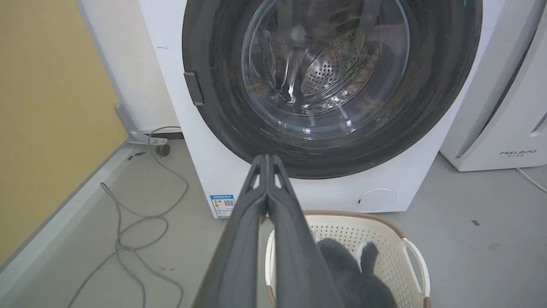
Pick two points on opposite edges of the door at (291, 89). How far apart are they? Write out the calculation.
True size ≈ 48.3 cm
Edges: (189, 89), (460, 89)
Size in pixels = 460 − 189 = 271 px
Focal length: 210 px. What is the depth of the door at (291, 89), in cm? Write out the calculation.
Distance from the camera = focal length × true size / size in pixels = 210 × 48.3 / 271 = 37.4 cm
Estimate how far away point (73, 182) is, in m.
0.756
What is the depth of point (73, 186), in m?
0.753
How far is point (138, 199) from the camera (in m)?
0.809
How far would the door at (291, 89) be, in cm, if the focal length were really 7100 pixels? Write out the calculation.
Distance from the camera = focal length × true size / size in pixels = 7100 × 48.3 / 271 = 1265.4 cm
